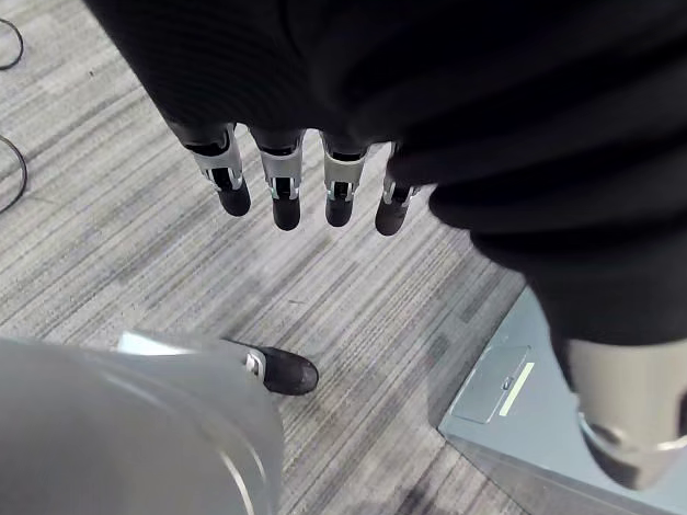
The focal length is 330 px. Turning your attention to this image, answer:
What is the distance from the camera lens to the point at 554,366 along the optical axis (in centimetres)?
43.9

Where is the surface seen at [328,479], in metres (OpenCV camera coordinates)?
(-0.024, 0.354, 0.519)

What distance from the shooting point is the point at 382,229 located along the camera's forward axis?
181 mm

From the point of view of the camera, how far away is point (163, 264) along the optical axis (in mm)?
550

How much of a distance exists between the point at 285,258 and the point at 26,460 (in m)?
0.486

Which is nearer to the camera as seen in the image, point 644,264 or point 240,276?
point 644,264

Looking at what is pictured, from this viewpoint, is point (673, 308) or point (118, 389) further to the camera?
point (118, 389)

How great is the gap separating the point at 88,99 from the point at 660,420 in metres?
0.787

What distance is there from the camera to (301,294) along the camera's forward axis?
577 mm

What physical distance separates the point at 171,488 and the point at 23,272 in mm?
558

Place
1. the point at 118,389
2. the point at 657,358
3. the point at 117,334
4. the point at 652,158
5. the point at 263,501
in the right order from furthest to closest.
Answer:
the point at 117,334, the point at 263,501, the point at 118,389, the point at 657,358, the point at 652,158

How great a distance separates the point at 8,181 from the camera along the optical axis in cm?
53.6

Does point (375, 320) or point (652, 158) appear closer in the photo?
point (652, 158)

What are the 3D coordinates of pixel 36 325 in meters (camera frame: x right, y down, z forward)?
(-0.459, 0.103, 0.503)

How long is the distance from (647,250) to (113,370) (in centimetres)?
19.6

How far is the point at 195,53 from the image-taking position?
0.071 metres

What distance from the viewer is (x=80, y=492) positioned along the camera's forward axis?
115 mm

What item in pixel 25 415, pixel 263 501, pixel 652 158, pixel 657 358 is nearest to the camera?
pixel 652 158

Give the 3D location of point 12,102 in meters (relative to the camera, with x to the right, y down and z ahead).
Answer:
(-0.546, -0.256, 0.560)

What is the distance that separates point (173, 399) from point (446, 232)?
577mm

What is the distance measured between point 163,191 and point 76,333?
0.258m

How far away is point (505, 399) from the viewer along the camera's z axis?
0.476 metres

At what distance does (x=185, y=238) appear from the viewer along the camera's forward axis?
0.565 m
